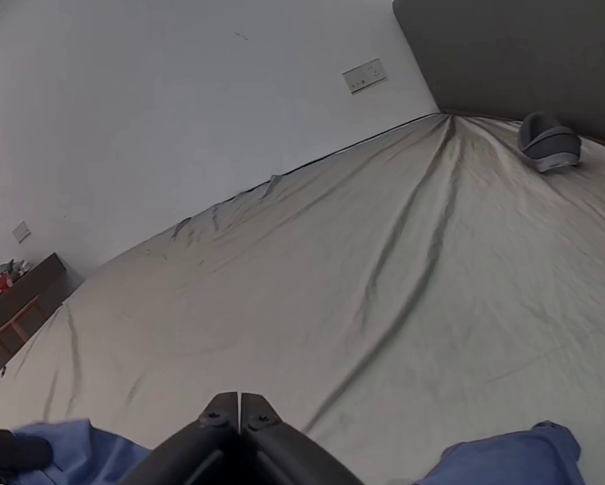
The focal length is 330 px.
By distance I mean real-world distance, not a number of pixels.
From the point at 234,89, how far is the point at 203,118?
199 mm

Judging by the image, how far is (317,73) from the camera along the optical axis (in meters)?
1.29

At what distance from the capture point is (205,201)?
1527 mm

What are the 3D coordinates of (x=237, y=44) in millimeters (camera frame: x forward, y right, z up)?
(1233, -248, 866)

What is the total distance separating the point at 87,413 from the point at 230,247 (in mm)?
563

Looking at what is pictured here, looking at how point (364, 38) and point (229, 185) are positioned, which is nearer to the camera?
point (364, 38)

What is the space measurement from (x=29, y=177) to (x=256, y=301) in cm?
184.3

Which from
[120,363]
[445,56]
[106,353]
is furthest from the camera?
[445,56]

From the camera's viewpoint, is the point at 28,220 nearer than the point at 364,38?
No

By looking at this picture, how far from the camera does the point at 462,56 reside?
0.84m

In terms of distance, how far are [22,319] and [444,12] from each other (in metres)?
2.31

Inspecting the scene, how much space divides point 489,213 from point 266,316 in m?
0.40

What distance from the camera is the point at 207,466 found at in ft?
0.21

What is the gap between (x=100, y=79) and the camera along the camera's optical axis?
4.137 ft

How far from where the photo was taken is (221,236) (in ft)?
3.35

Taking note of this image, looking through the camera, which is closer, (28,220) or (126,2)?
(126,2)

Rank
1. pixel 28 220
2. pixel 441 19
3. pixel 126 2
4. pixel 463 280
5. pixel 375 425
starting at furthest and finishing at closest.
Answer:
pixel 28 220, pixel 126 2, pixel 441 19, pixel 463 280, pixel 375 425

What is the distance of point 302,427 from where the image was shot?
293 mm

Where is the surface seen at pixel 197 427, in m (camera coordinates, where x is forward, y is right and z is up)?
(0.077, -0.027, -0.051)

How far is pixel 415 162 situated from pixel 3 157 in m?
2.22

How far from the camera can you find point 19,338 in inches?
50.51

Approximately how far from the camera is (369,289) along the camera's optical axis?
0.45m

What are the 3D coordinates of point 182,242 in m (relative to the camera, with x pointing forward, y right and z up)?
(1.204, -0.466, 0.002)
